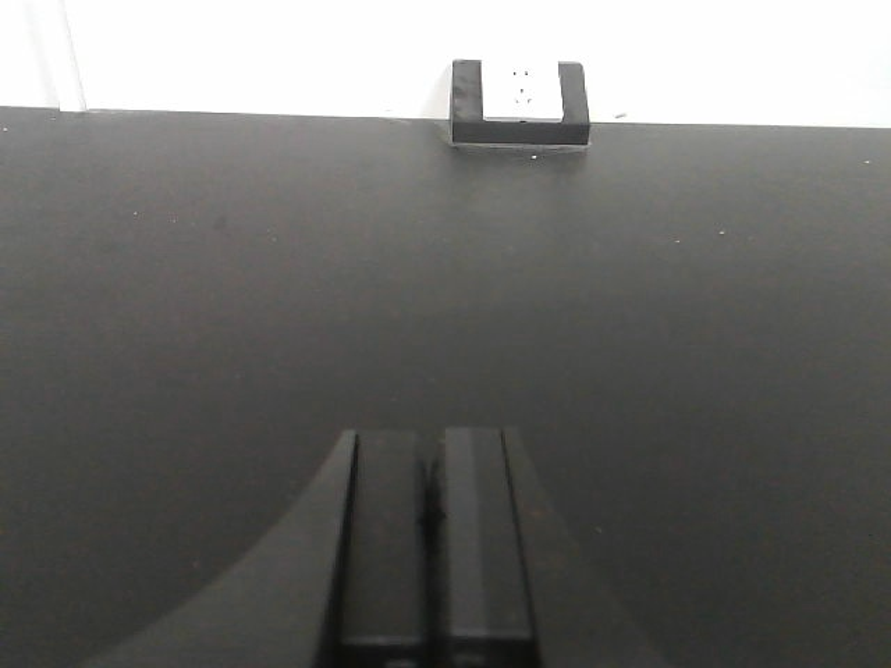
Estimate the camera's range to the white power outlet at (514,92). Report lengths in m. about 0.735 m
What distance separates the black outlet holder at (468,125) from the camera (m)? about 0.724 m
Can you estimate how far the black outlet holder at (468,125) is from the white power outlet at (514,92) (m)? about 0.064 m
